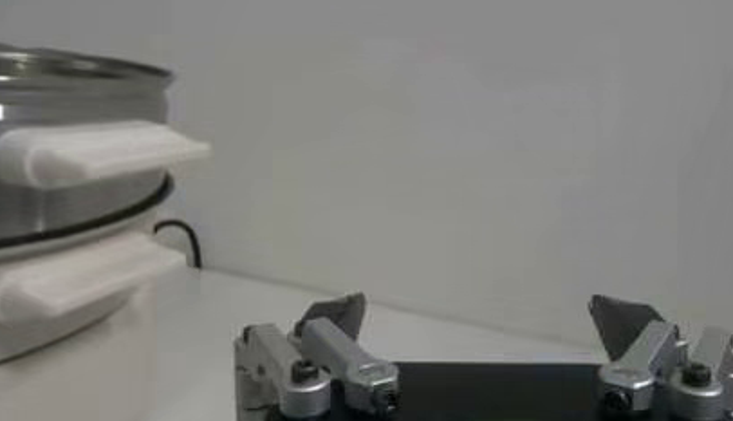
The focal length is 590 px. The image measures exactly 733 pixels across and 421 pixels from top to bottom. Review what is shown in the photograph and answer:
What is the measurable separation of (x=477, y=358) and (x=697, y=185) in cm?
24.7

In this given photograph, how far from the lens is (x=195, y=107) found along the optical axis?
0.64 metres

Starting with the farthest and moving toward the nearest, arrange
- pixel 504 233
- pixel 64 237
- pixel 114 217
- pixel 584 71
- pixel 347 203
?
pixel 347 203 → pixel 504 233 → pixel 584 71 → pixel 114 217 → pixel 64 237

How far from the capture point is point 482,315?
1.912 ft

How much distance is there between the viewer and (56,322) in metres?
0.32

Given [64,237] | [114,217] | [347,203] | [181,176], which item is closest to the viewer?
[64,237]

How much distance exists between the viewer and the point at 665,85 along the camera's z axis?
47.4cm

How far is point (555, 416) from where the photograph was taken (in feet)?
0.47

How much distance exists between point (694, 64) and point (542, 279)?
0.779 feet

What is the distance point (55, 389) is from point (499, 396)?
0.26 meters

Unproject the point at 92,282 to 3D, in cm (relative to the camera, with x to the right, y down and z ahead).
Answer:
(-12.2, 3.2, 29.2)

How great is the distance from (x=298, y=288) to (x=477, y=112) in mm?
263

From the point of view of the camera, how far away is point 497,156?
0.54 metres

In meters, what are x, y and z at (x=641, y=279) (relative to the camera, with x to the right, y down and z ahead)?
(0.254, 0.064, 0.520)

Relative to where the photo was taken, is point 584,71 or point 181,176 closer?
point 584,71

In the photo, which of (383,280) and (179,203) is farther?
(179,203)

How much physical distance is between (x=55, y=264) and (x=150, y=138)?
0.07 meters

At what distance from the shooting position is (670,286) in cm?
51.2

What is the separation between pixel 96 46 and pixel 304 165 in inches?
10.53

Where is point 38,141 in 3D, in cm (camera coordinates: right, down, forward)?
(-13.4, -2.9, 26.5)

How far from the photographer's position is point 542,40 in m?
0.50

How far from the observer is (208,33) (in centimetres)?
61.9
